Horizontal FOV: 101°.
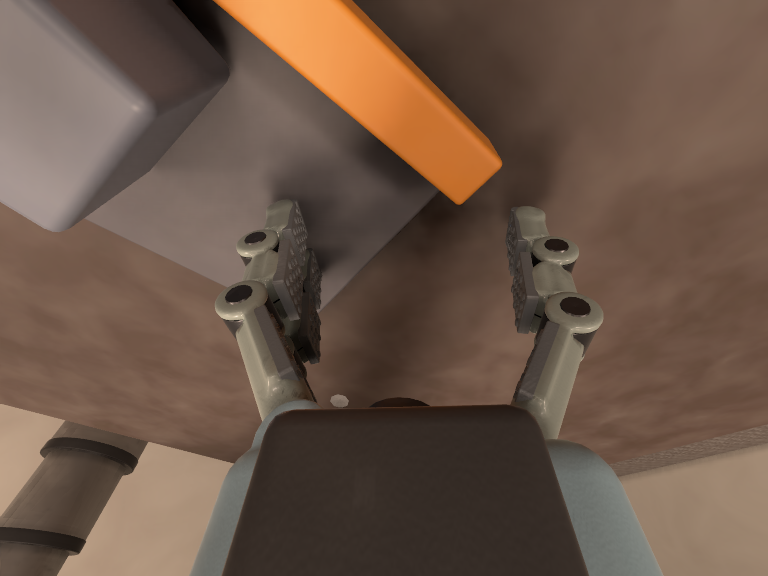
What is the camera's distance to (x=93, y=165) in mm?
79

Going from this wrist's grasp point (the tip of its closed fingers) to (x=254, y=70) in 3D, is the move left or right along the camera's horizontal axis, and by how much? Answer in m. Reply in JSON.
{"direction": "left", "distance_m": 0.053}

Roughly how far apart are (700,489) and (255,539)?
3.259m

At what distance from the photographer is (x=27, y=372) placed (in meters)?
0.269

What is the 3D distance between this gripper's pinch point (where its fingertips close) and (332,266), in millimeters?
43

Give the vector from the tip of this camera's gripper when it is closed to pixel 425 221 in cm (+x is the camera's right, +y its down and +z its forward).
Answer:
(1.0, -1.1, 1.3)

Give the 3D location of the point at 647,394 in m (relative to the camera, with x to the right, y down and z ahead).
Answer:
(0.215, 0.087, 0.259)

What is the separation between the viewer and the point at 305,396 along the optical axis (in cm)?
7.3

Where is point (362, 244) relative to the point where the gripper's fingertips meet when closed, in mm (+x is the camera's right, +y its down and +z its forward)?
(-20, 1, 9)

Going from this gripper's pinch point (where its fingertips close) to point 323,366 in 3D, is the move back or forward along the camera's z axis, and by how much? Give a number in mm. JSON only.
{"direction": "forward", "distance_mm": 104}

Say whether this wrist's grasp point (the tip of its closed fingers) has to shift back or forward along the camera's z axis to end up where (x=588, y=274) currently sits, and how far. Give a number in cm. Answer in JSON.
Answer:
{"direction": "forward", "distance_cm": 3.3}

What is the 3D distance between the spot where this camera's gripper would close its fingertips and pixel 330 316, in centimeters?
8.8

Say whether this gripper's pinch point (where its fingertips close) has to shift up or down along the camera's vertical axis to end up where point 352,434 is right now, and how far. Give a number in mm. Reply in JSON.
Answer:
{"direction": "down", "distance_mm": 38}

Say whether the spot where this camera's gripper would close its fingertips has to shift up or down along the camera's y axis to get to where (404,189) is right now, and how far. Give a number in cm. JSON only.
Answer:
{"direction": "up", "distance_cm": 1.9}

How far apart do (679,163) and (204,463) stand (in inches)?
111.73

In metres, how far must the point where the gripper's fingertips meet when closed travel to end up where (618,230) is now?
0.107

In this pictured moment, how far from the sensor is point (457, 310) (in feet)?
0.655

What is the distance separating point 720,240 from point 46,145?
262mm

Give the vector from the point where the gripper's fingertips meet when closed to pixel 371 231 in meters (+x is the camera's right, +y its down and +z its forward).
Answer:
(-0.016, -0.004, 0.004)

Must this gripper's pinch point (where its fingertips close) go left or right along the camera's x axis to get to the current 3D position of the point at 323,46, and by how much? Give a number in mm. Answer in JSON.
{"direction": "left", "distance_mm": 26}
